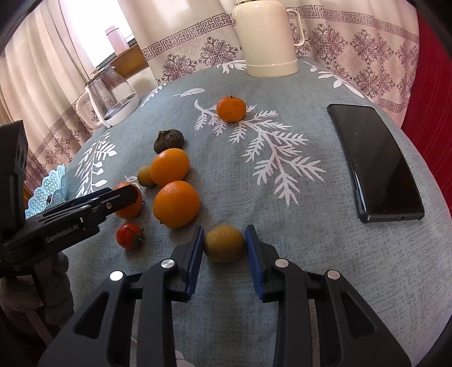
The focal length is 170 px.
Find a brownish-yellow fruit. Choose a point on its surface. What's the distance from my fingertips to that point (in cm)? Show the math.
Where the fingertips would meet: pixel (225, 234), depth ~ 12.9 cm
Brownish-yellow fruit: pixel (224, 247), depth ~ 10.7 cm
Ahead = object depth - fingertip depth = 10.7 - 12.9 = -2.2 cm
Right of the fingertips ~ -0.1 cm
Down from the fingertips ~ 0.2 cm
Distance = sqrt(ahead**2 + right**2 + down**2) = sqrt((-2.2)**2 + (-0.1)**2 + 0.2**2) = 2.2 cm
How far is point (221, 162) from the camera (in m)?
0.181
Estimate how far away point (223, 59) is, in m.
0.486
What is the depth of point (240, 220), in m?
0.135
